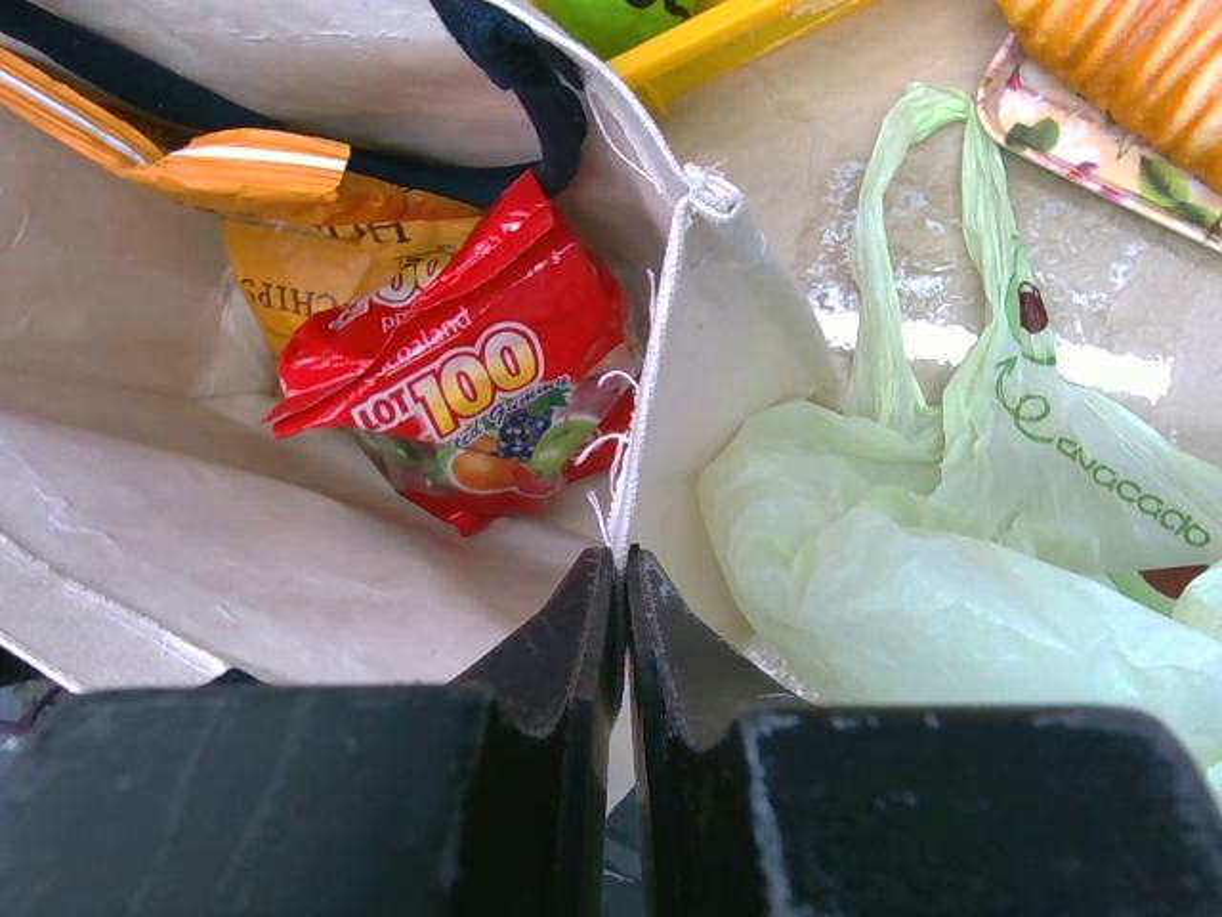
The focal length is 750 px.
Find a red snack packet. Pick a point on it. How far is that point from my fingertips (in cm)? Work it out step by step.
Where the fingertips would meet: pixel (619, 560), depth ≈ 14.9 cm
Red snack packet: pixel (478, 373), depth ≈ 26.9 cm
Ahead = object depth - fingertip depth = 26.9 - 14.9 = 12.0 cm
Right of the fingertips ≈ -5.1 cm
Down from the fingertips ≈ -5.2 cm
Total distance = √(ahead² + right² + down²) = √(12.0² + (-5.1)² + (-5.2)²) = 14.0 cm
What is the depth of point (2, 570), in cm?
21.6
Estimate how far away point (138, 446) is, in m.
0.292
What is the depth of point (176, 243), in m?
0.363
